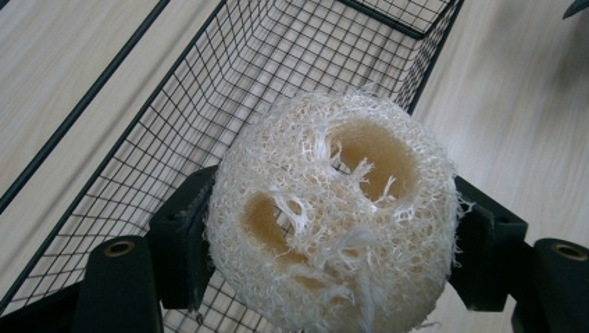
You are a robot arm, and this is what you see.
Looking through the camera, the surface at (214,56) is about 27.7 cm away.
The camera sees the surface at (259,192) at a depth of 6.9 cm.
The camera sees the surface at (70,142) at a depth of 25.3 cm.
